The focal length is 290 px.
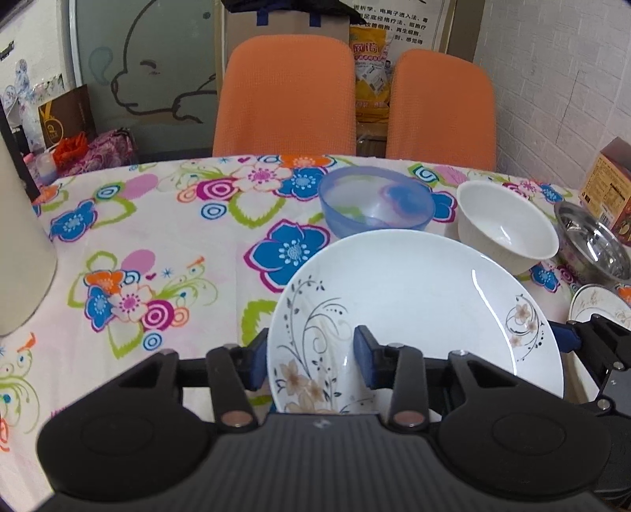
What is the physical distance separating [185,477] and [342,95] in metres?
0.77

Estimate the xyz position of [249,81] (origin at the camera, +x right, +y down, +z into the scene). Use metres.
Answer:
(-0.199, -0.467, 0.639)

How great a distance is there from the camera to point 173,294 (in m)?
0.21

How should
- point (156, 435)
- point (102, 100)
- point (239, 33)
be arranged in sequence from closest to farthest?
point (156, 435) < point (239, 33) < point (102, 100)

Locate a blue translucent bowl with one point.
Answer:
[374,200]

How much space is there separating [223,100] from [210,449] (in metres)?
0.81

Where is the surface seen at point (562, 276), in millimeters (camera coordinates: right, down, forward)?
(269, 17, 254)

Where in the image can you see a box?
[607,185]

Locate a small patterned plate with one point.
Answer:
[595, 307]

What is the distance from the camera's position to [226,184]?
31.2 cm

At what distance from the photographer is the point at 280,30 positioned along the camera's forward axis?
2.446ft

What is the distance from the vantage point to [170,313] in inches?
7.63

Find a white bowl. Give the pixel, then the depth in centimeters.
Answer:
(506, 232), 28.2 centimeters

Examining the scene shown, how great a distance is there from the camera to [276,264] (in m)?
0.24

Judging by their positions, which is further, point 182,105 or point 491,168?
point 182,105

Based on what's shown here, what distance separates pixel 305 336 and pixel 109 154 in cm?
127.9

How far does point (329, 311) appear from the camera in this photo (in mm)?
166

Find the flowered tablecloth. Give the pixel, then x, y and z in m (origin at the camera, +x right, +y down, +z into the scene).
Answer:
(157, 244), at (-0.156, -0.016, 0.240)

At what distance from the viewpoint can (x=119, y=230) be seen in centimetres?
25.0

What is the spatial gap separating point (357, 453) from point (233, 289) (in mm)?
183

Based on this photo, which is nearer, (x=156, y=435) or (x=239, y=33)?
(x=156, y=435)

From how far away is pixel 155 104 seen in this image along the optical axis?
1.06m

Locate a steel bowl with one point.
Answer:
[595, 240]
